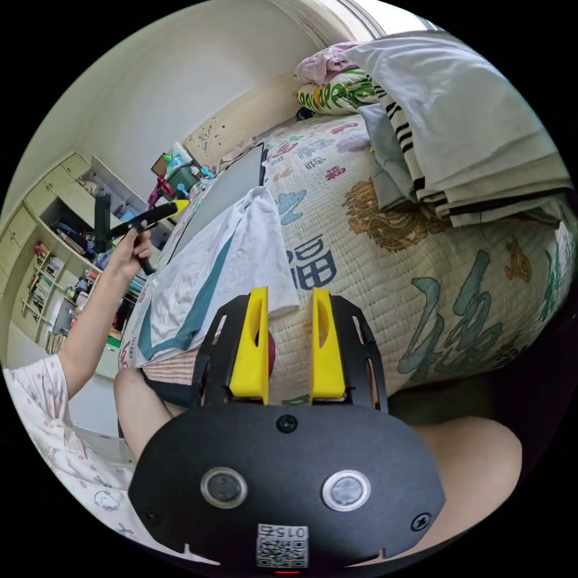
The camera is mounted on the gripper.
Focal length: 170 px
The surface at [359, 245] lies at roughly 25.1 centimetres from the camera.
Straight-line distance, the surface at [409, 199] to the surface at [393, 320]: 18.1 centimetres.
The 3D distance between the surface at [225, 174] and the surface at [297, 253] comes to 157.8 centimetres.
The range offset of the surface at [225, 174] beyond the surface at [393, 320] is 111.2 centimetres.
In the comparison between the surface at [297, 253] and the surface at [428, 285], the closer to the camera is the surface at [428, 285].
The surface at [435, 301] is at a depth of 17.2 centimetres.
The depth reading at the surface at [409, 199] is 19.4 centimetres.
